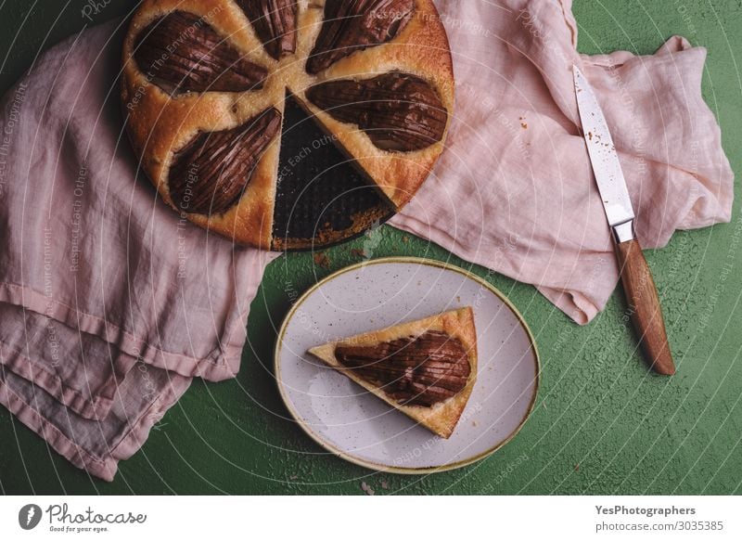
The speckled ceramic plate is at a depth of 66 cm.
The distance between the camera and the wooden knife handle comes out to 67 cm.
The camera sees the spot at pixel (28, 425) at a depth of 66 cm.
